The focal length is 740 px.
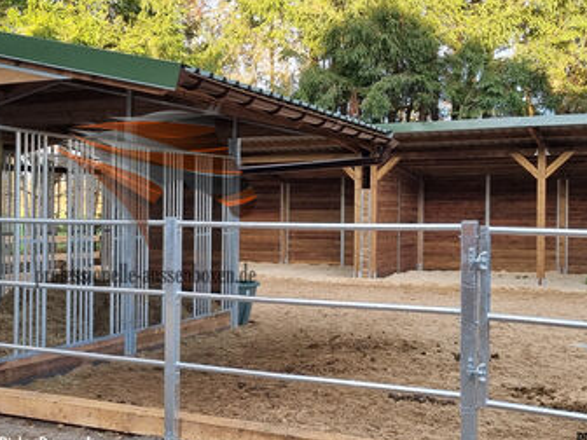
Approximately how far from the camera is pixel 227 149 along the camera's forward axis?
7603 millimetres

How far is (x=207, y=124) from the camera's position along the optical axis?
7261 mm

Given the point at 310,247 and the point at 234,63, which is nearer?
the point at 310,247

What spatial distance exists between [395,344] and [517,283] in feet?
20.8

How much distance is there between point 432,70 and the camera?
20114mm

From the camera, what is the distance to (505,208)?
14959 millimetres

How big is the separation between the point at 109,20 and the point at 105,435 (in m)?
16.9

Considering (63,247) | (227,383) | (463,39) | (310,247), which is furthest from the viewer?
(463,39)

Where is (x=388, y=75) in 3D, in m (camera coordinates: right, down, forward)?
(2.47, -3.79, 19.86)

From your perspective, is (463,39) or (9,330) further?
(463,39)

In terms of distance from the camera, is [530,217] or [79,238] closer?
[79,238]

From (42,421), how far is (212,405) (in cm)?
104

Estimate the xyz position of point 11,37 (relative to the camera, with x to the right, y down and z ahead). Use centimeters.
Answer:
(-162, -105, 413)

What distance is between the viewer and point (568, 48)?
785 inches

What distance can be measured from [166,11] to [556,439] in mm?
16623

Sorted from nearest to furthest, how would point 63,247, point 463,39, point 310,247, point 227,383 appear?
point 227,383 → point 63,247 → point 310,247 → point 463,39

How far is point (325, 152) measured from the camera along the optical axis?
1201 cm

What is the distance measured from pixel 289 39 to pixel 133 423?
18302mm

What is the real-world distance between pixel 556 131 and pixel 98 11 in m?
11.3

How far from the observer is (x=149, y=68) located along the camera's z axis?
3.95 meters

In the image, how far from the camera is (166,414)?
146 inches

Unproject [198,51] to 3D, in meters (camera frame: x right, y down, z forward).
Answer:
(-2.73, -4.83, 21.09)

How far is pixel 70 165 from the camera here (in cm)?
593
